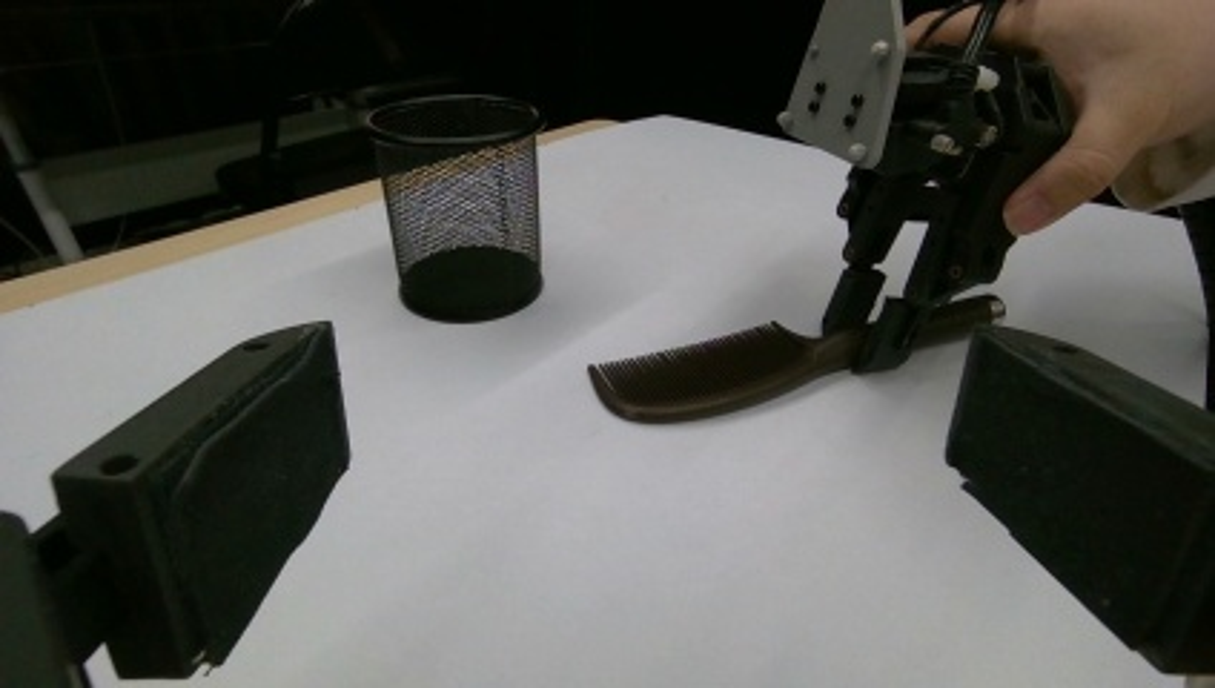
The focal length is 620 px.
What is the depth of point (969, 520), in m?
0.230
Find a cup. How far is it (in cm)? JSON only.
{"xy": [454, 141], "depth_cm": 27.8}
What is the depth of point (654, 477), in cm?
24.6
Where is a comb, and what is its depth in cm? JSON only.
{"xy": [697, 379], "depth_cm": 29.0}
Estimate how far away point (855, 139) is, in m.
0.222
